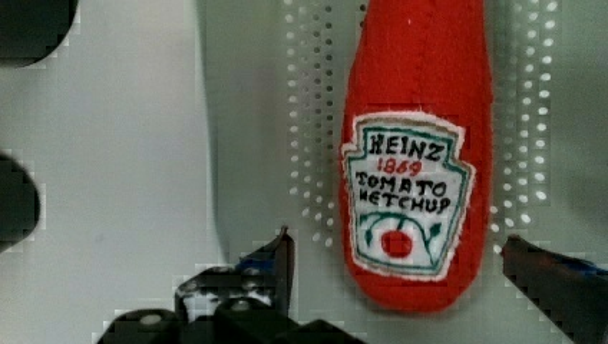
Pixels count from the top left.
| more distant: the point at (210, 168) or the point at (452, 152) | point at (210, 168) |
| distance from the point at (452, 152) to the point at (570, 125) (cm) | 6.7 |
| depth of the point at (91, 126) (cm) | 21.2 |
| d_depth(the point at (197, 265), the point at (354, 128)) (cm) | 3.9 |
